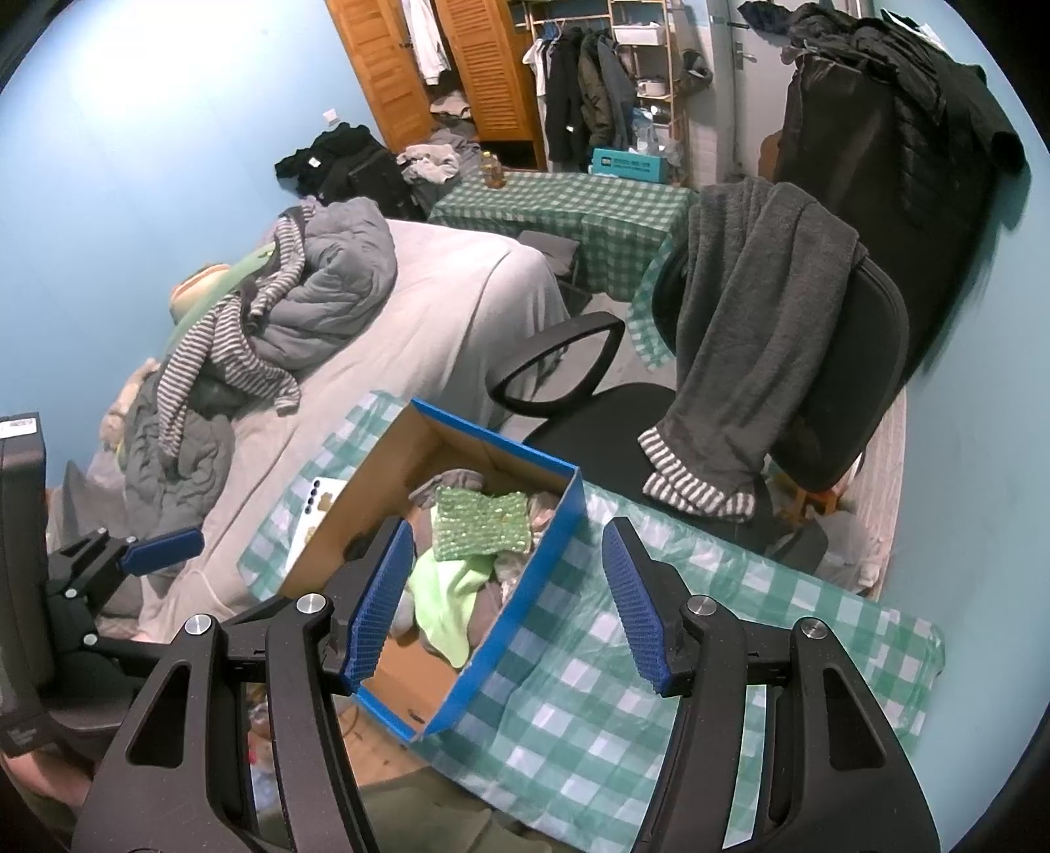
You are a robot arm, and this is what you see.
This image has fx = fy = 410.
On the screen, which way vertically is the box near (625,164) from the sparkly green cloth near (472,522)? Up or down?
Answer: up
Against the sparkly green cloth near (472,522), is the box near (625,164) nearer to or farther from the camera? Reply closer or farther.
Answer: farther
